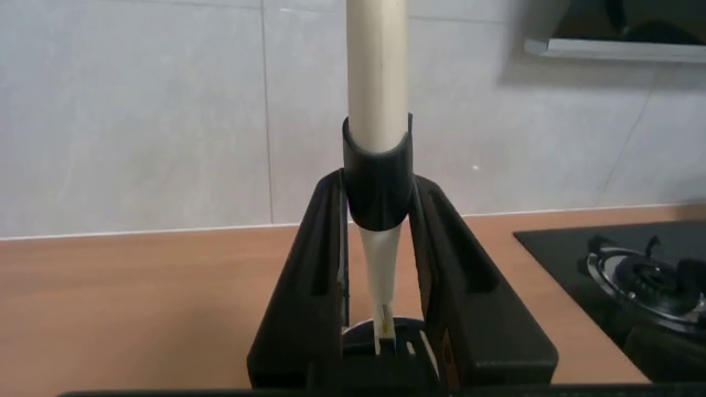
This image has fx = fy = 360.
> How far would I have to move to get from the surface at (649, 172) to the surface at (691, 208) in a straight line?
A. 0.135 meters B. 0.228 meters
B.
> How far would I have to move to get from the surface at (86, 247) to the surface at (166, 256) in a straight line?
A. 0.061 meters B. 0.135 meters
B.
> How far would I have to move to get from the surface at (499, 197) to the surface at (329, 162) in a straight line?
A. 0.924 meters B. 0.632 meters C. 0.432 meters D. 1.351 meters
C.
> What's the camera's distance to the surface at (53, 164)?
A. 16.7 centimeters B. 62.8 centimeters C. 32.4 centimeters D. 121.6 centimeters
B.
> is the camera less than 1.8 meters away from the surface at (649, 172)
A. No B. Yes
B.
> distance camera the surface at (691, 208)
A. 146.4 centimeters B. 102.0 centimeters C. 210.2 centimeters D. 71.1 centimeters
B.
